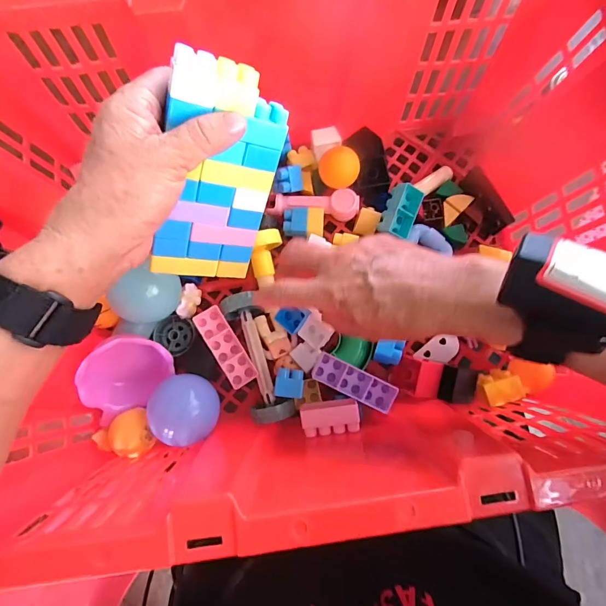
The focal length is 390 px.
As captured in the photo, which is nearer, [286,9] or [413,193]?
[286,9]

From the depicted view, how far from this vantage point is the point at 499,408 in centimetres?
32.8

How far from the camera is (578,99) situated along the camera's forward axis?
11.13 inches

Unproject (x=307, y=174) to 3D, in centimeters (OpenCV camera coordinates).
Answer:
(0.4, -12.4, 37.4)

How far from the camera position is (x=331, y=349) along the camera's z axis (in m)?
0.357

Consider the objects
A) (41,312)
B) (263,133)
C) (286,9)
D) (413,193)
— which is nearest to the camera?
(41,312)

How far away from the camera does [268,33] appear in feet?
0.938

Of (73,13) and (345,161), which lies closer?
(73,13)

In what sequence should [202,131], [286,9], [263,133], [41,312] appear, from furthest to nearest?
[286,9], [263,133], [202,131], [41,312]

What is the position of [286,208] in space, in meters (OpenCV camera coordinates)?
(-0.016, -0.090, 0.369)

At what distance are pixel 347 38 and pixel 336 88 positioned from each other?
0.045 metres

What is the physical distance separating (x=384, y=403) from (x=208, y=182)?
0.229 m

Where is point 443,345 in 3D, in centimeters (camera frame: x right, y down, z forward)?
(13.1, 4.0, 36.4)

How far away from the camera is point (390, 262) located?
0.830 feet

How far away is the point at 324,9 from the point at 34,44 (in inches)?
8.08

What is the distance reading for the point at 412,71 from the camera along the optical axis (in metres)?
0.336

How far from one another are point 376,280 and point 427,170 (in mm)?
207

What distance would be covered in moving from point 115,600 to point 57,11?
0.446m

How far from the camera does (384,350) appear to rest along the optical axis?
34.0 centimetres

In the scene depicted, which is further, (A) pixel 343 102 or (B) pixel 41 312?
(A) pixel 343 102

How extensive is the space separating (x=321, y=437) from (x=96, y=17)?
0.344 meters

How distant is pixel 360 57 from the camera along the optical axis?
30.9cm

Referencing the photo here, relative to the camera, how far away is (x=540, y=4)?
11.72 inches
